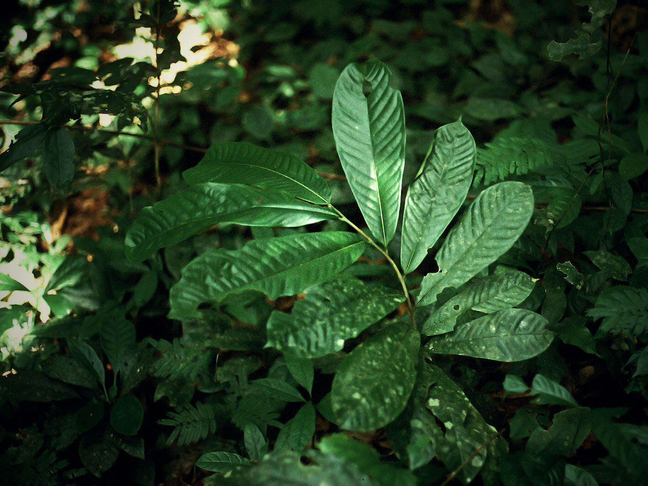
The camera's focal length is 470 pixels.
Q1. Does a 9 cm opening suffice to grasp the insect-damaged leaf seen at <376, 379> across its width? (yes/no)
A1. Yes.

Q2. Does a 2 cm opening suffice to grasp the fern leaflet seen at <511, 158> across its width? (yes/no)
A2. No.

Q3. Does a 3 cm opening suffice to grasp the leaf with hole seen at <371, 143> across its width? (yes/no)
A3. No.

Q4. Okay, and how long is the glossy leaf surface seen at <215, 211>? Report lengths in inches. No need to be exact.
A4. Roughly 8 in at its longest.

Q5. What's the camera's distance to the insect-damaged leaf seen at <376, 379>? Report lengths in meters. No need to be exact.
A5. It's 0.41 m away.

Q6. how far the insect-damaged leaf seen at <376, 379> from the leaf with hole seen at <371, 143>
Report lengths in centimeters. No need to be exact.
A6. Straight line: 24 cm.

